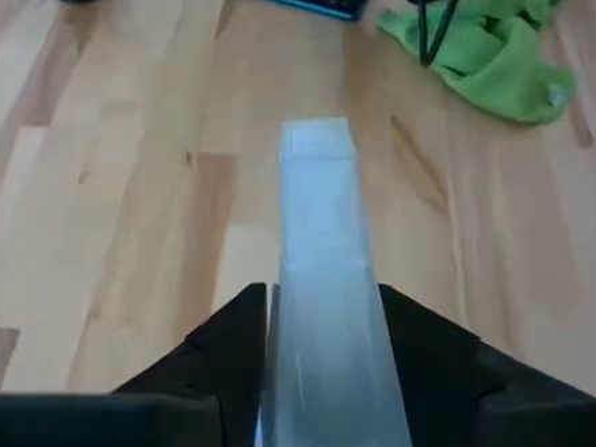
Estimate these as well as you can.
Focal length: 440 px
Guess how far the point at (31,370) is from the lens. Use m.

Roughly 0.304 m from the viewpoint.

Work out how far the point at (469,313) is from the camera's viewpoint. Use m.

Roughly 0.335 m.

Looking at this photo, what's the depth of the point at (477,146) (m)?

Estimated at 0.409 m.

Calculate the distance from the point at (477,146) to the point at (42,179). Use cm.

Just about 39.5 cm.

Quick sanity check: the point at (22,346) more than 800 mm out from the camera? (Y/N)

N

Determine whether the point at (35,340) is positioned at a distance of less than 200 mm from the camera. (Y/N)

N

